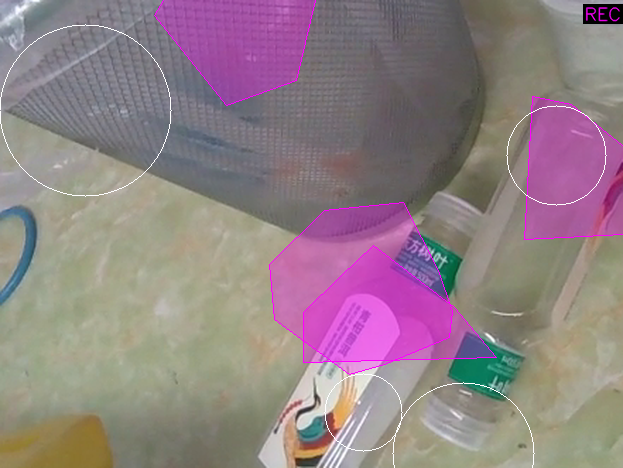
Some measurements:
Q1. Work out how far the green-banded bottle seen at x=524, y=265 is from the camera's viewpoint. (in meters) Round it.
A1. 0.29 metres

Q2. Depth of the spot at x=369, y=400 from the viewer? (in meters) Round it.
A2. 0.31 metres

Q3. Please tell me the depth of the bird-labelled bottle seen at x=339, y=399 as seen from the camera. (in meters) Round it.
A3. 0.31 metres

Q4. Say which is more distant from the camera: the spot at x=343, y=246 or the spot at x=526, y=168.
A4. The spot at x=343, y=246

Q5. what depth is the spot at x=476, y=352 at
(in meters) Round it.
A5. 0.29 metres

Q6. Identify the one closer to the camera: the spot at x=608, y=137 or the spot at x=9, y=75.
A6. The spot at x=9, y=75

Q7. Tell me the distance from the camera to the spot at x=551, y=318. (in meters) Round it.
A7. 0.28 metres

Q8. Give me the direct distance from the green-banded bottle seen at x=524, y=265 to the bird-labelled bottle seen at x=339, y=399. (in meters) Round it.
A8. 0.13 metres

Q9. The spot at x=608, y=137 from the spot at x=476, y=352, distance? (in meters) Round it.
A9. 0.14 metres

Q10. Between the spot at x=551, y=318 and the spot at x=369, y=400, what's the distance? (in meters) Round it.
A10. 0.11 metres

